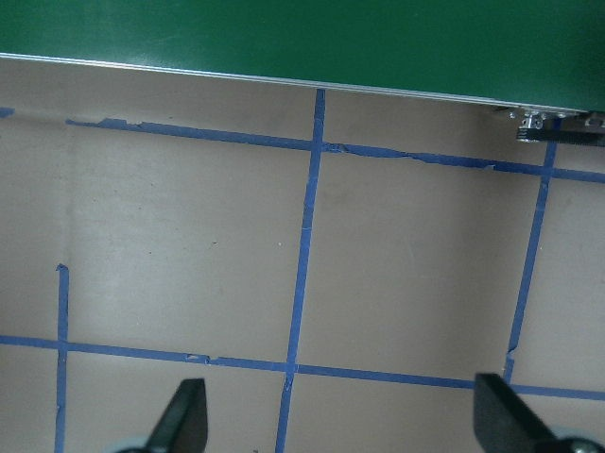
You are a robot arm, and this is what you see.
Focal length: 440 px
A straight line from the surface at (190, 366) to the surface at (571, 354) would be 41.7 cm long.
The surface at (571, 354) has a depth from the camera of 48.1 cm.
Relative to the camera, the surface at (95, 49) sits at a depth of 35.7 cm.
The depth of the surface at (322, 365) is 48.0 cm.
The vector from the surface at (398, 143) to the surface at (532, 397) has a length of 32.1 cm.
